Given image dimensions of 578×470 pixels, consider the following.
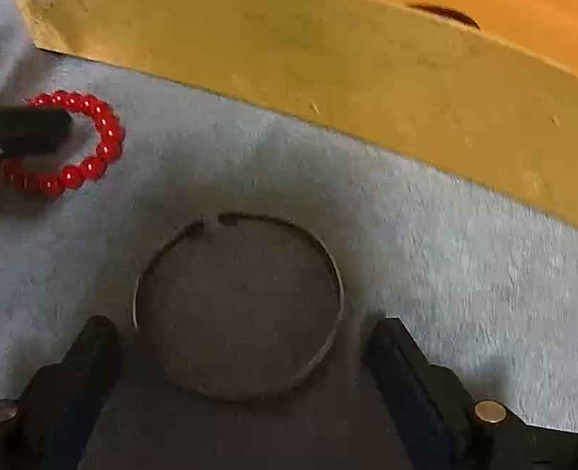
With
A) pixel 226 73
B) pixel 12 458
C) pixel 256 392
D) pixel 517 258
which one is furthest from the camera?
pixel 226 73

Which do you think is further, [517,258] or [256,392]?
[517,258]

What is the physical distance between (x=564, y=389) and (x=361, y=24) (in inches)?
5.30

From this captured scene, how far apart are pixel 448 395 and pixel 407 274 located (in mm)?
59

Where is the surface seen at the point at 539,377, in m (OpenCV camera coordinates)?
(0.082, 0.047, 0.120)

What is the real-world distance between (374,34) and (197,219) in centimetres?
8.5

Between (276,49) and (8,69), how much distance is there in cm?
16.7

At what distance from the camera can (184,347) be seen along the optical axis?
125 millimetres

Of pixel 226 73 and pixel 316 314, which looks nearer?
pixel 316 314

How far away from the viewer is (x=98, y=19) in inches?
6.73

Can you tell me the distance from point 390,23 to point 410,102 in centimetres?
3.0

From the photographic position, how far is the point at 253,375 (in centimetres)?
12.1

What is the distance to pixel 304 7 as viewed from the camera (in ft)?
0.422

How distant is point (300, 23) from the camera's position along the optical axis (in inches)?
5.29

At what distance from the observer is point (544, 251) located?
14.5cm

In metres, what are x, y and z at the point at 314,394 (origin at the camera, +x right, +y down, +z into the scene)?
(0.008, 0.045, 0.119)

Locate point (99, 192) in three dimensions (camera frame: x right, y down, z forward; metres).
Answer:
(-0.071, -0.016, 0.155)

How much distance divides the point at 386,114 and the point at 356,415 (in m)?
0.101

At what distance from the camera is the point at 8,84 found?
0.196m

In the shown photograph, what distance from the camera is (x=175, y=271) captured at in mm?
137

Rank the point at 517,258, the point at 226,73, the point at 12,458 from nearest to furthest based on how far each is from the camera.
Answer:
the point at 12,458, the point at 517,258, the point at 226,73

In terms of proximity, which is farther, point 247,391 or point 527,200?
point 527,200

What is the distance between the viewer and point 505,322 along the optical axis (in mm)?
131
